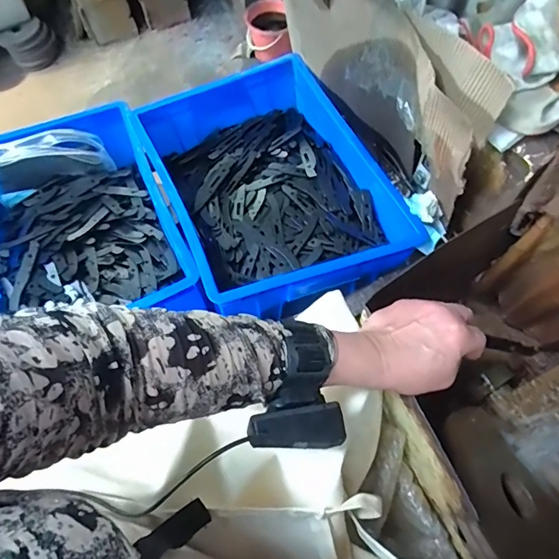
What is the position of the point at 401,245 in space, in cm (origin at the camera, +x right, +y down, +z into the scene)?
(16.2, -4.5, 57.4)

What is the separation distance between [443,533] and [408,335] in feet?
0.74

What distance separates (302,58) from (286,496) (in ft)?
2.17

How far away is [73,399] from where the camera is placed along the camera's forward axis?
9.07 inches

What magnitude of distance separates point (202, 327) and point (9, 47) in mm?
2154

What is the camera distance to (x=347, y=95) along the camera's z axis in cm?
68.5

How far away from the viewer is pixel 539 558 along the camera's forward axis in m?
0.49

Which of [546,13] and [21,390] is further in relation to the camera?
[546,13]

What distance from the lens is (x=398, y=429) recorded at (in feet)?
1.48

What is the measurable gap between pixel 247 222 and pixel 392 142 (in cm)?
25.3

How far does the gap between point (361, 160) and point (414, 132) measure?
131 mm

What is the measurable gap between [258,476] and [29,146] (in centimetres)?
61.0

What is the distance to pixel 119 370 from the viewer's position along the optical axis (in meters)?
0.26

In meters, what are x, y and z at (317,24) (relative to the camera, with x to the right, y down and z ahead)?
(0.055, -0.368, 0.625)

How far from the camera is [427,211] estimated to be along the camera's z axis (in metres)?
0.58

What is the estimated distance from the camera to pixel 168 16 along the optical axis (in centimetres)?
202.5

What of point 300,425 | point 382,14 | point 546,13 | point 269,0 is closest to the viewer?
point 300,425

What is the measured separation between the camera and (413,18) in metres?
0.47

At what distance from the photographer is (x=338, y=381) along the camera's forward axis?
1.140 ft

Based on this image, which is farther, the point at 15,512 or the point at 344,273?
the point at 344,273

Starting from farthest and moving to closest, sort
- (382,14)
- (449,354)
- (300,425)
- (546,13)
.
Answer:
(382,14)
(546,13)
(449,354)
(300,425)

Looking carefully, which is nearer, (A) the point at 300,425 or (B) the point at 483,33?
(A) the point at 300,425

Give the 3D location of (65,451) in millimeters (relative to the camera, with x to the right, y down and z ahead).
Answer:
(-122, 98, 247)
